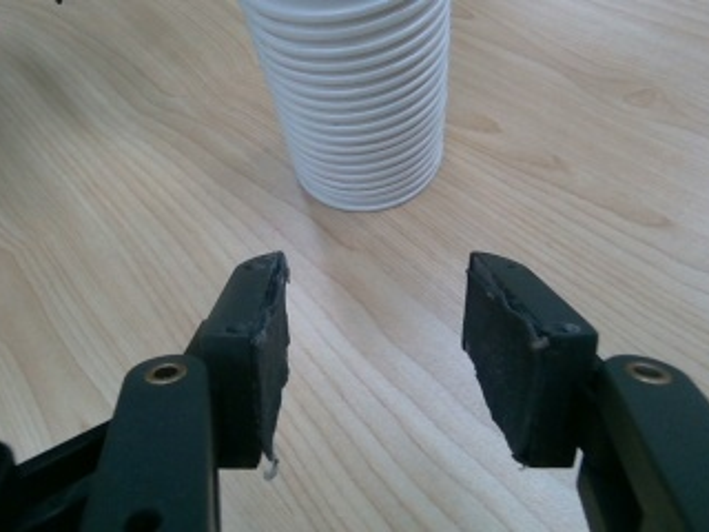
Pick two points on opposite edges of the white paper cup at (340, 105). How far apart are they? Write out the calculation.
Physical size ≈ 6.6 cm
Endpoints: (275, 105), (444, 105)
Size in the image = 444 − 275 = 169 px
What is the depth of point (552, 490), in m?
0.152
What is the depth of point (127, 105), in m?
0.286
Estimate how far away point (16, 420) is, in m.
0.193
